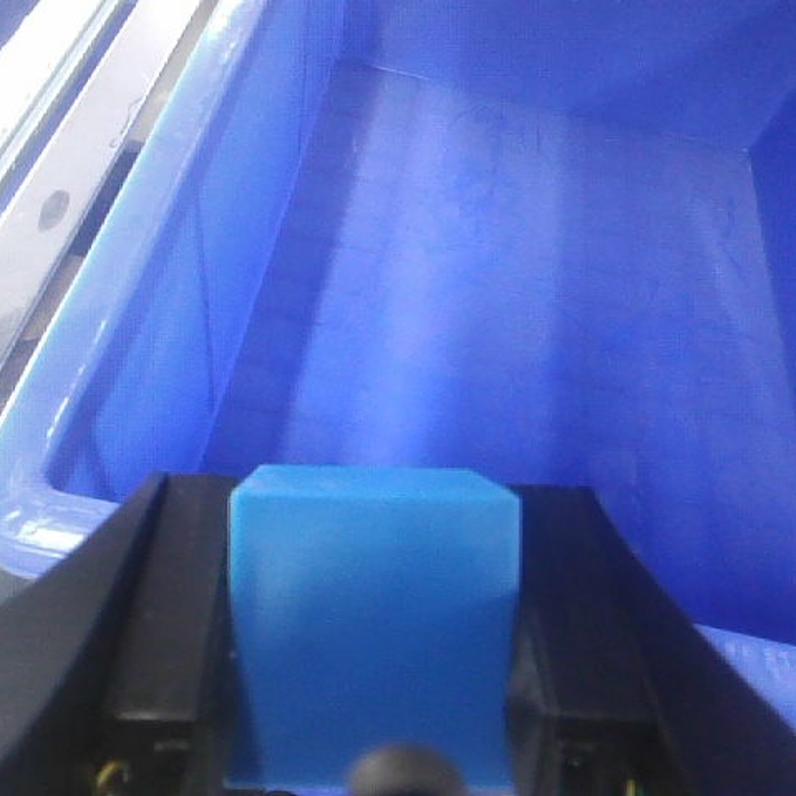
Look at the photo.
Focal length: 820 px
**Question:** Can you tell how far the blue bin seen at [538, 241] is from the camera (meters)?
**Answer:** 0.507

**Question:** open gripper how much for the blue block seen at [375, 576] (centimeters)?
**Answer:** 3.1

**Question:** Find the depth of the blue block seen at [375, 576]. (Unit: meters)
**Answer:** 0.091

